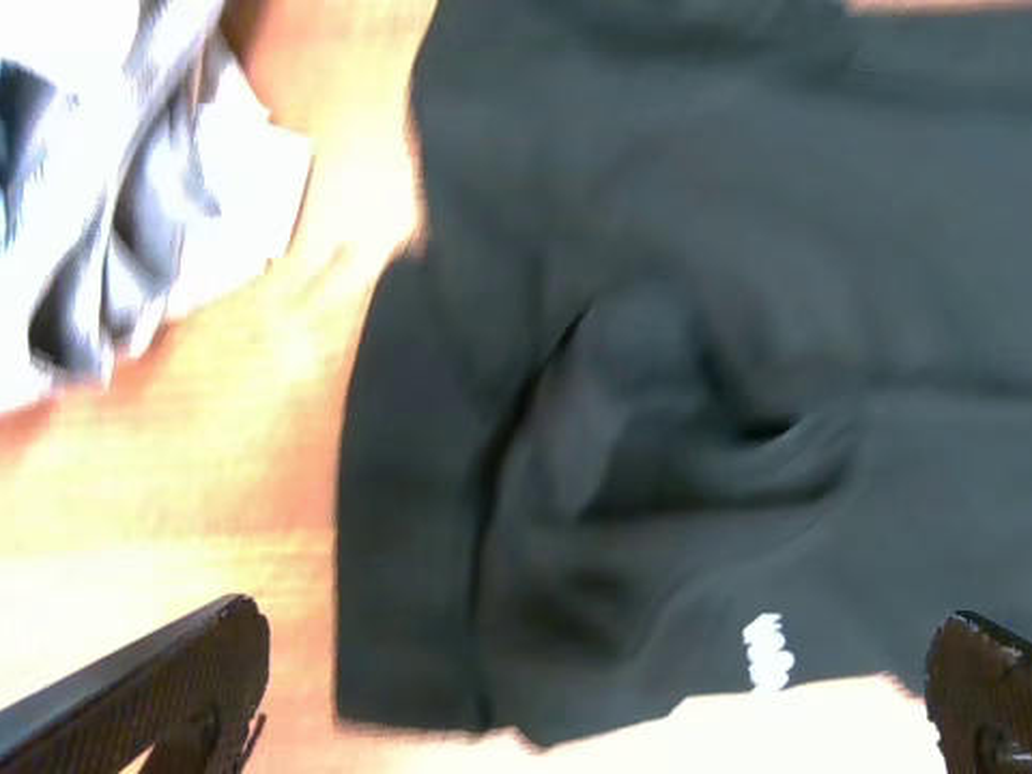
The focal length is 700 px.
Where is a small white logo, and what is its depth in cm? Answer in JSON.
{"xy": [768, 656], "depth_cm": 30.3}
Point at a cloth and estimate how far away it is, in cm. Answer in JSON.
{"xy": [822, 373], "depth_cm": 29.2}
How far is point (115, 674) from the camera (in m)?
0.069
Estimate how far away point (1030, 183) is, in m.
0.286
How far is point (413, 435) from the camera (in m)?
0.291
